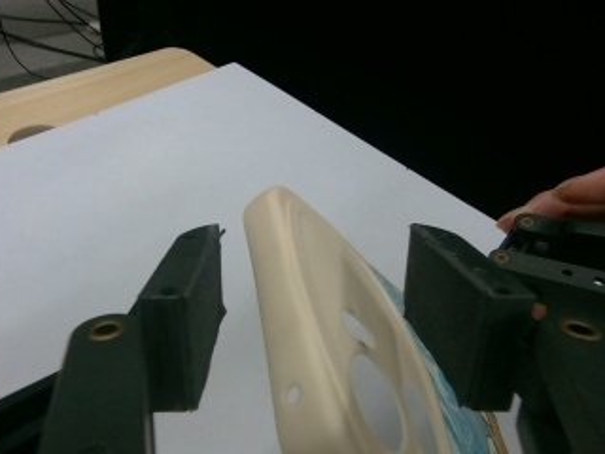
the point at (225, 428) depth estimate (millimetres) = 225
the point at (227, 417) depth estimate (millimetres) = 229
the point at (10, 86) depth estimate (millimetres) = 1368
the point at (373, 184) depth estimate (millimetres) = 412
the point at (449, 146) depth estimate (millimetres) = 927
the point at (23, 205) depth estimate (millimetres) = 285
